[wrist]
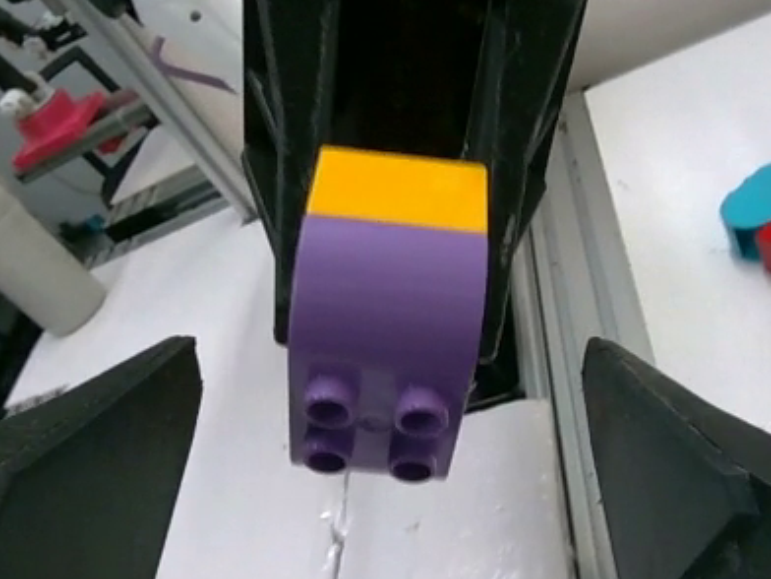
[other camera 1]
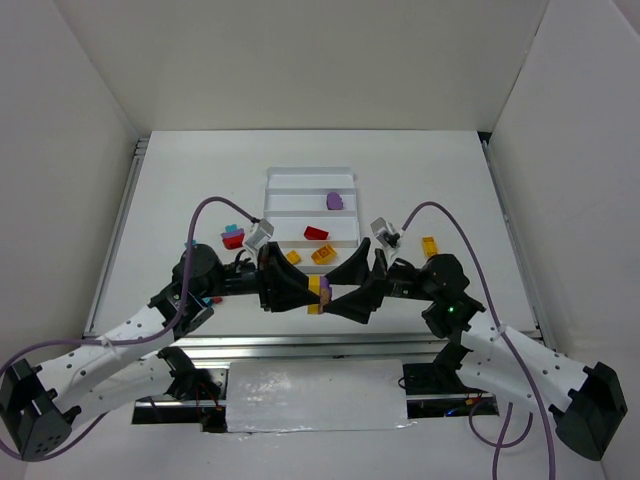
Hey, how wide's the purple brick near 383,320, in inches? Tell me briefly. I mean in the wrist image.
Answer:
The purple brick near 383,320: about 1.2 in.
